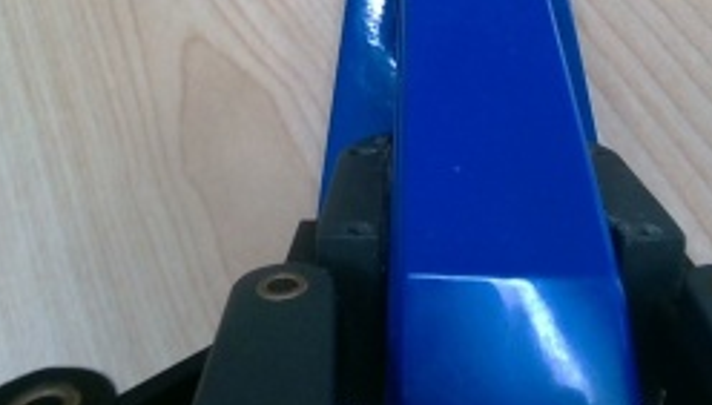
[INFO] depth order pixel 259,12 vs pixel 478,67 - farther: pixel 259,12
[INFO] depth reading for pixel 340,222 (inches): 3
[INFO] pixel 592,191 vs pixel 242,259 nearer: pixel 592,191
[INFO] distance pixel 478,67 to pixel 592,191 (inches): 1
[INFO] pixel 411,15 depth value (inches): 4
[INFO] distance from camera to pixel 618,179 (inches): 3
